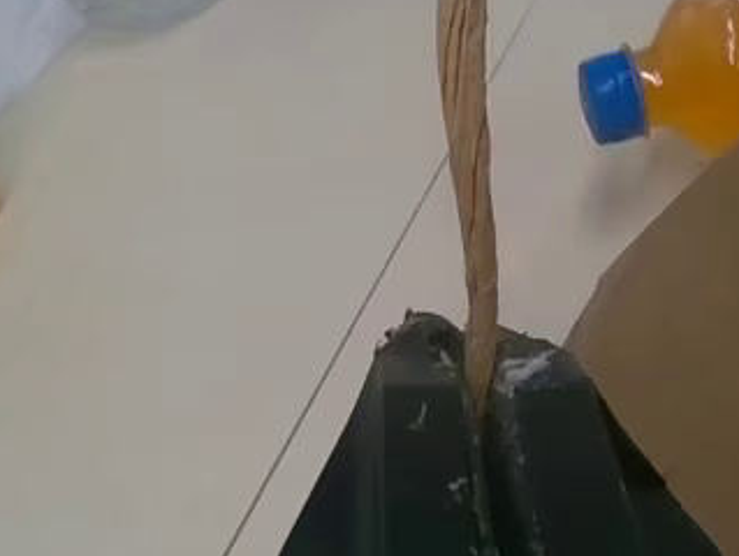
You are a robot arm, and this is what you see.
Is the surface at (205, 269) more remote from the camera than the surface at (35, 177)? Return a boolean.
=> false
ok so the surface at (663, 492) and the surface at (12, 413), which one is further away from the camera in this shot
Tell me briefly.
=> Looks like the surface at (12, 413).
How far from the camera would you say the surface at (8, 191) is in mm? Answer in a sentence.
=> The depth is 555mm.
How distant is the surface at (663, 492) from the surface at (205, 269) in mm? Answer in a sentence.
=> My estimate is 355mm.
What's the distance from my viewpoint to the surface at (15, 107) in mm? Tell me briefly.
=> Somewhere near 645mm.
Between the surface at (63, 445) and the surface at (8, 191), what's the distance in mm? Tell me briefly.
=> roughly 249mm
